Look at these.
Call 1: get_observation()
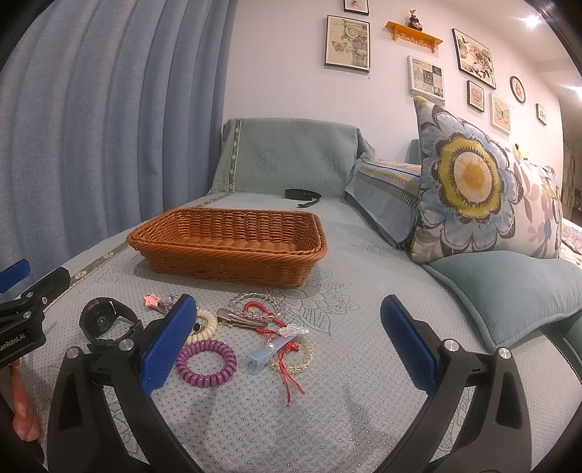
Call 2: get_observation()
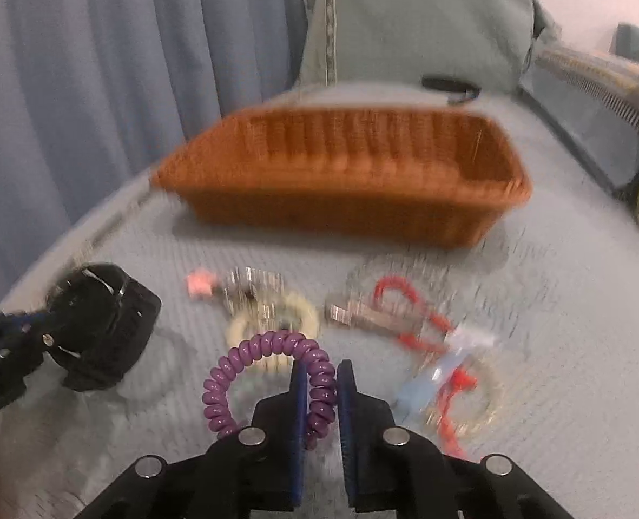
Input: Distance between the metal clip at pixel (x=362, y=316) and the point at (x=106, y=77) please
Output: 68.8 centimetres.
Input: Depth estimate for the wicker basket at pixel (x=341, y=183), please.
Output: 19.5 centimetres.
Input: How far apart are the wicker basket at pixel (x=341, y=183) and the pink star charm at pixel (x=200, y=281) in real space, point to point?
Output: 11.5 centimetres.
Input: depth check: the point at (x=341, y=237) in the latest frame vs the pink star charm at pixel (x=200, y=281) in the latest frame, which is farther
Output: The point at (x=341, y=237) in the latest frame.
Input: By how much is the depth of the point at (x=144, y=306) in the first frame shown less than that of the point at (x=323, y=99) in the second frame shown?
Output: 53.2 centimetres.
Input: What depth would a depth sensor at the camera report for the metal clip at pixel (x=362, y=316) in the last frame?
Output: 18.5 centimetres.
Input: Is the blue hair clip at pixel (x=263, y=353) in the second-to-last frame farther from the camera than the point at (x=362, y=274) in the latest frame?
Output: No.
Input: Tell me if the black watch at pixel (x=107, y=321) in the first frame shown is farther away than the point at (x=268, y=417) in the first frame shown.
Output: Yes.
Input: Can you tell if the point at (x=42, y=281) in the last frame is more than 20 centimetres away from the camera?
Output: Yes.
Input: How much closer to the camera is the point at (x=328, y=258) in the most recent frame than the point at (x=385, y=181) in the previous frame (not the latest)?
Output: 48.9 centimetres.
